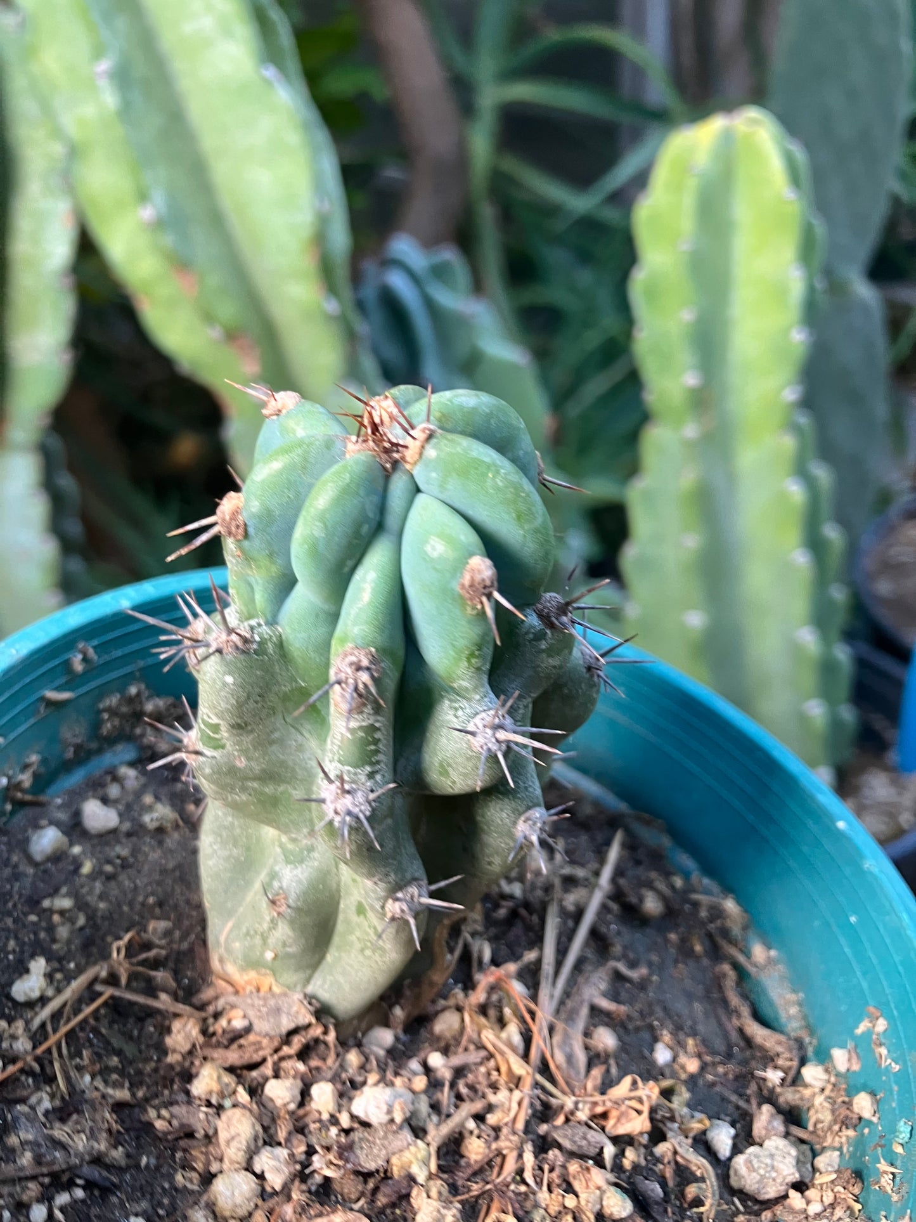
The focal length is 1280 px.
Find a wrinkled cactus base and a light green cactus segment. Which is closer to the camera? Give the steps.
Wrinkled cactus base: pixel (378, 690), depth: about 18.8 cm
Light green cactus segment: pixel (734, 430), depth: about 32.1 cm
Comparison: 18.8 < 32.1
Closer: wrinkled cactus base
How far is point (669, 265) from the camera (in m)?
0.31
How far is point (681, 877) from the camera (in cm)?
27.4
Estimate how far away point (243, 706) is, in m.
0.20
